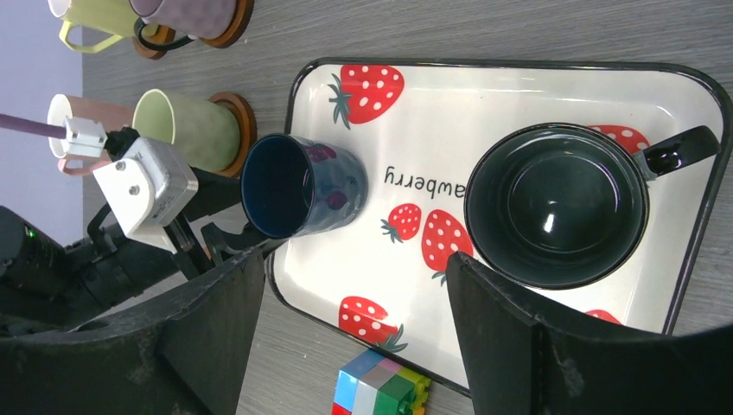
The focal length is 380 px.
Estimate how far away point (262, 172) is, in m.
0.344
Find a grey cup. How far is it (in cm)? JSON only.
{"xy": [557, 202], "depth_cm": 26.4}
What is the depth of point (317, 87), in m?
0.388
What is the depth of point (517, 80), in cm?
28.3
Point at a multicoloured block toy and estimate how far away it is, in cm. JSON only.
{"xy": [375, 390], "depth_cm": 29.9}
